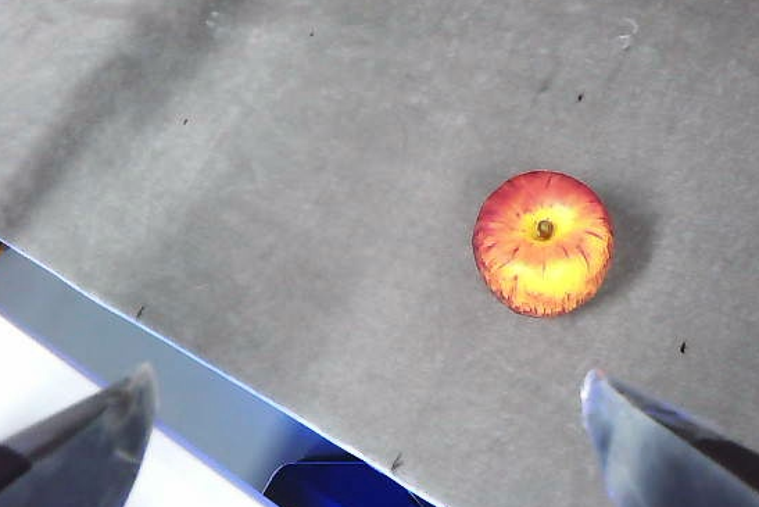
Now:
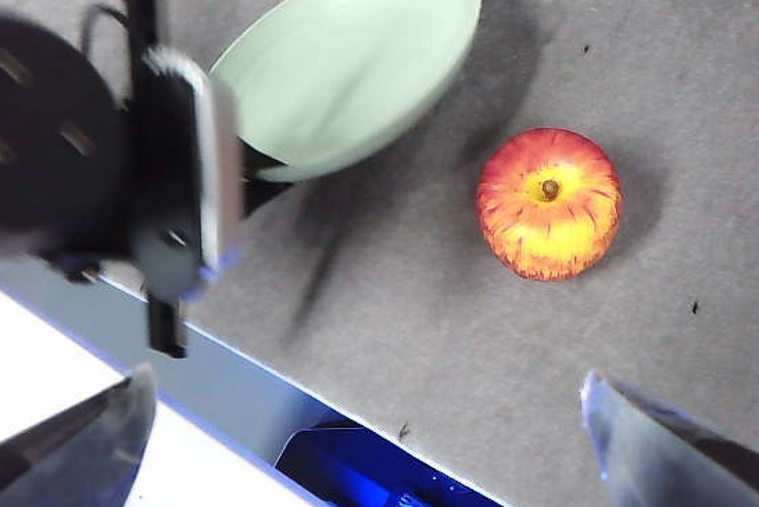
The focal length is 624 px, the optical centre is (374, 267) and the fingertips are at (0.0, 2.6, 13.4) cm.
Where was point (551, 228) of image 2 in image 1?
[546, 266]
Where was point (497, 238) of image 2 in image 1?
[493, 274]
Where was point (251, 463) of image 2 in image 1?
[243, 489]
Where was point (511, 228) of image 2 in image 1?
[507, 265]
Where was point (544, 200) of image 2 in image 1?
[539, 239]
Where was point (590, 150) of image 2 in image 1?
[583, 193]
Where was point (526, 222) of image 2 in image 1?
[522, 260]
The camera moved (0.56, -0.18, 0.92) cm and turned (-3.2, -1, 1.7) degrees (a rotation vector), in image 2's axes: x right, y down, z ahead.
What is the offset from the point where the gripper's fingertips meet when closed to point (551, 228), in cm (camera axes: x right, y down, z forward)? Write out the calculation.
Match in image 1: (546, 266)
Lens distortion: small
Without the rotation = (546, 266) rotated by (3.2, 1, -1.7) degrees = (557, 226)
Disparity in x = 557 - 551 = 6 px, too small to triangulate
Depth by eye ≈ 28.4 cm
Right of the camera = (x - centre x) * depth / focal length = (551 - 374) * 28.4 / 624 = 8.1 cm
Down from the camera = (y - centre y) * depth / focal length = (228 - 267) * 28.4 / 624 = -1.8 cm
From the fingertips = (right, down, depth) - fingertips = (8.1, -1.8, 28.4) - (0.0, 2.6, 13.4) = (8.1, -4.4, 15.0) cm
Between the fingers? no
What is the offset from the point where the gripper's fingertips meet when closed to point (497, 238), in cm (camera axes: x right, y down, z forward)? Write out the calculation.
Match in image 1: (493, 274)
Lens distortion: small
Without the rotation = (493, 274) rotated by (3.2, 1, -1.7) degrees = (504, 235)
Disparity in x = 504 - 497 = 7 px, too small to triangulate
Depth by eye ≈ 30.1 cm
Right of the camera = (x - centre x) * depth / focal length = (497 - 374) * 30.1 / 624 = 5.9 cm
Down from the camera = (y - centre y) * depth / focal length = (238 - 267) * 30.1 / 624 = -1.4 cm
From the fingertips = (right, down, depth) - fingertips = (5.9, -1.4, 30.1) - (0.0, 2.6, 13.4) = (5.9, -4.0, 16.7) cm
Between the fingers? no
